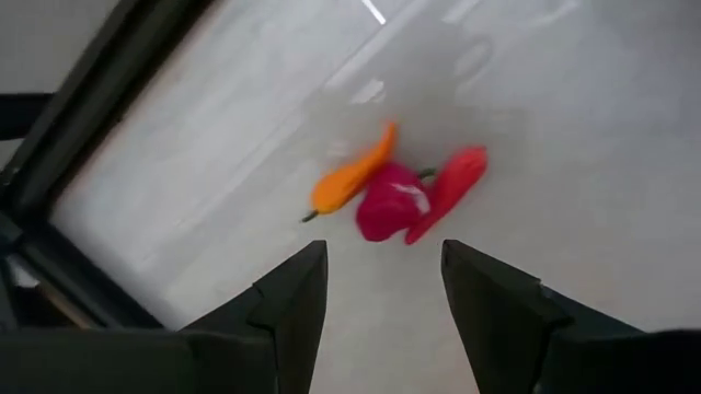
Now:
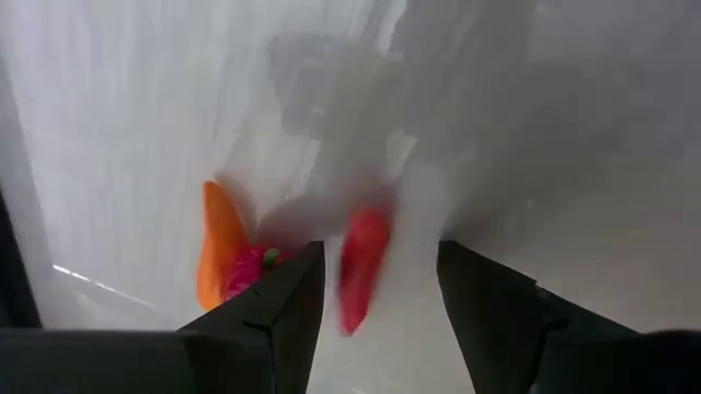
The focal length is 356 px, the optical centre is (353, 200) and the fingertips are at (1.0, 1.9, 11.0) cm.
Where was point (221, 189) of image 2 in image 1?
[396, 129]
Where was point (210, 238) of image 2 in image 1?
[366, 159]
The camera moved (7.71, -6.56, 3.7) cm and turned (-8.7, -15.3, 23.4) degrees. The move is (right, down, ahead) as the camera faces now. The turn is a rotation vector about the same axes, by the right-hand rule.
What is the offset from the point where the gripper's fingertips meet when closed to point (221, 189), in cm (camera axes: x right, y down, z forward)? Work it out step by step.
Match in image 1: (396, 129)
Lens distortion: small
Without the rotation = (396, 129) rotated by (8.7, 15.3, -23.4) degrees = (452, 32)
Parallax in x = 452 − 221 = 231 px
Pixels from centre = 452 − 353 = 99 px
Depth = (focal length × move right − pixels from centre × move ahead) ÷ parallax = (356 × 7.71 − 99 × 3.7) ÷ 231 = (2744.76 − 366.3) ÷ 231 = 2378.46 ÷ 231 = 10.3 cm
Right of the camera = (x − centre x) × depth ÷ focal length = (221 − 353) × 10.3 ÷ 356 = -3.8 cm
Down from the camera = (y − centre y) × depth ÷ focal length = (189 − 200) × 10.3 ÷ 356 = -0.3 cm
From the fingertips = (right, down, depth) − fingertips = (-3.8, -0.3, 10.3) − (1.0, 1.9, 11.0) = (-4.8, -2.2, -0.7) cm
Would the fingertips close on that exact spot? no
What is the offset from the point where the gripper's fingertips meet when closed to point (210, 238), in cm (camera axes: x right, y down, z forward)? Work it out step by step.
Match in image 1: (366, 159)
Lens distortion: small
Without the rotation = (366, 159) rotated by (8.7, 15.3, -23.4) degrees = (433, 79)
Parallax in x = 433 − 210 = 223 px
Pixels from centre = 433 − 353 = 80 px
Depth = (focal length × move right − pixels from centre × move ahead) ÷ parallax = (356 × 7.71 − 80 × 3.7) ÷ 223 = (2744.76 − 296) ÷ 223 = 2448.76 ÷ 223 = 11.0 cm
Right of the camera = (x − centre x) × depth ÷ focal length = (210 − 353) × 11.0 ÷ 356 = -4.4 cm
Down from the camera = (y − centre y) × depth ÷ focal length = (238 − 200) × 11.0 ÷ 356 = 1.2 cm
From the fingertips = (right, down, depth) − fingertips = (-4.4, 1.2, 11.0) − (1.0, 1.9, 11.0) = (-5.4, -0.7, 0.0) cm
Would the fingertips close on that exact spot? no
